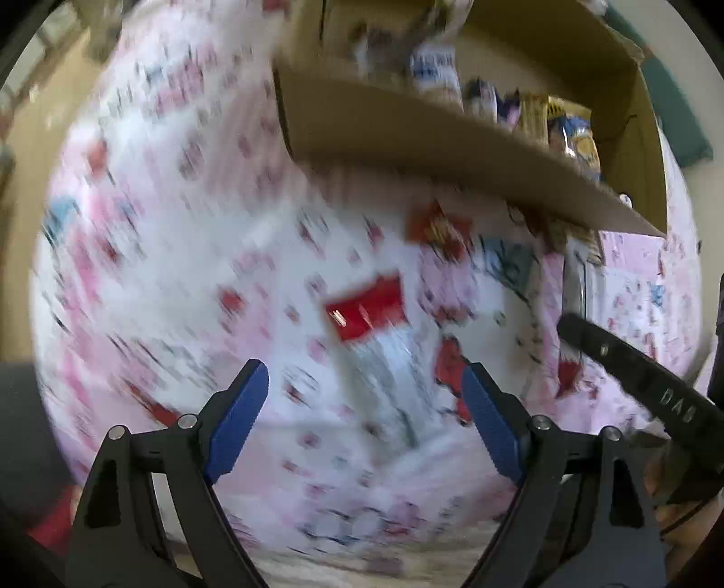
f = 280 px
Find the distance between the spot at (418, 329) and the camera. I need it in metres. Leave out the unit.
0.155

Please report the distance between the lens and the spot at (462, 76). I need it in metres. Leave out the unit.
0.160

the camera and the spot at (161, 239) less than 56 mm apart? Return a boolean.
false

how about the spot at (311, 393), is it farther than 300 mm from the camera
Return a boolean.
false

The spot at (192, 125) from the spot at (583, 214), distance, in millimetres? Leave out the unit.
271

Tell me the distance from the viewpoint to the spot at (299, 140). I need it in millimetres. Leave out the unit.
122

